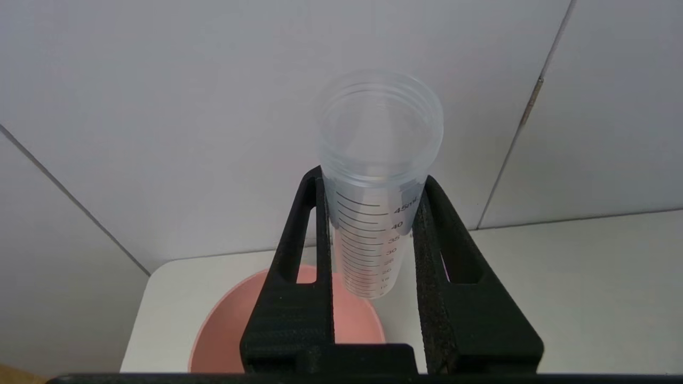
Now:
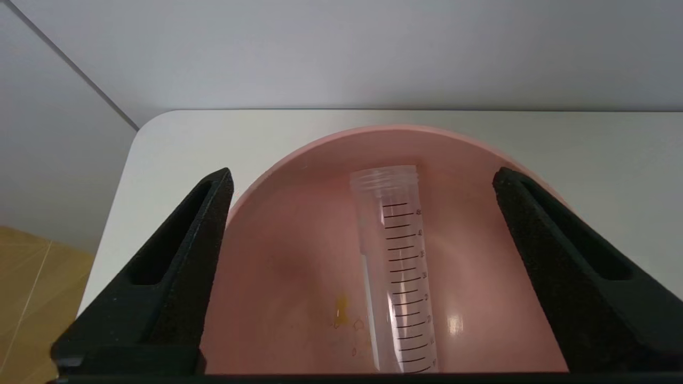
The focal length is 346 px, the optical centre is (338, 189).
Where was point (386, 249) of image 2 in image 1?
hidden
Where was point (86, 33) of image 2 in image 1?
[130, 229]
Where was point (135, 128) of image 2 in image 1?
[147, 273]
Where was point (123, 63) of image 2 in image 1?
[147, 240]
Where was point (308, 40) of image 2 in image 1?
[248, 220]
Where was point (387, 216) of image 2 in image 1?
hidden
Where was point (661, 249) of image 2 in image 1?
hidden
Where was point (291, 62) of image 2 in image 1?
[241, 230]
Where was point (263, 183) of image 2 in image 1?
[223, 300]
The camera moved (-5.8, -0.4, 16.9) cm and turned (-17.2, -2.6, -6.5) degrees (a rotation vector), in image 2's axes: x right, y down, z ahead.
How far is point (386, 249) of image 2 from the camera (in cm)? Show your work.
Match in image 1: hidden, so can't triangulate
Estimated depth ~ 14.3 cm
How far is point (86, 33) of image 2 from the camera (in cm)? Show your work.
Match in image 1: (130, 229)
Lens distortion: small
With the camera's turn undone = (130, 229) rotated by (17.2, 2.6, 6.5) degrees = (150, 102)
Shift in y = 102 - 33 = 69 px
Pixels from centre = 102 - 189 = -87 px
Depth = (focal length * move down - pixels from centre * move ahead) / shift = (346 * (-0.4) - (-87) * 16.9) / 69 = (-138.4 - (-1470.3)) / 69 = 1331.9 / 69 = 19.3 cm
